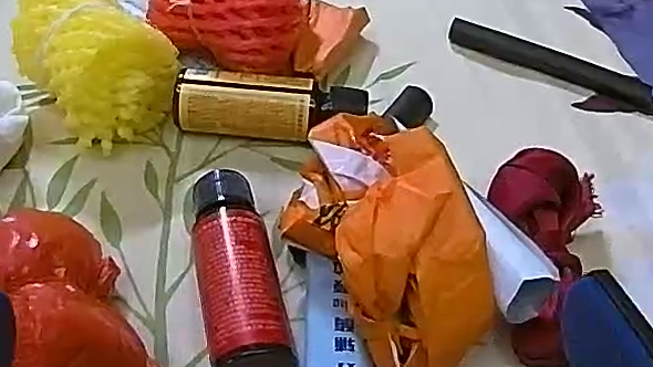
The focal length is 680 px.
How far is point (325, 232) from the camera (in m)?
0.188
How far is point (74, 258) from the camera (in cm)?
18.6
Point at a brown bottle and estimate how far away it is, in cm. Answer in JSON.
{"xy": [257, 102], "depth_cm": 24.7}
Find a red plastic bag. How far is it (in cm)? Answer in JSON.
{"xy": [55, 338], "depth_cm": 14.7}
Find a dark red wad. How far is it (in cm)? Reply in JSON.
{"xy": [543, 201], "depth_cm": 19.9}
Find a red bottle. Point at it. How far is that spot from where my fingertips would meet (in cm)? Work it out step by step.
Where the fingertips would meet: at (286, 275), depth ≈ 13.1 cm
Red bottle: at (238, 296), depth ≈ 18.1 cm
Ahead = object depth − fingertip depth = 18.1 − 13.1 = 5.0 cm
Right of the fingertips ≈ -1.3 cm
Down from the fingertips ≈ 2.0 cm
Straight-line distance = √(ahead² + right² + down²) = √(5.0² + (-1.3)² + 2.0²) = 5.5 cm
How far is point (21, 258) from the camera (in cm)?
17.6
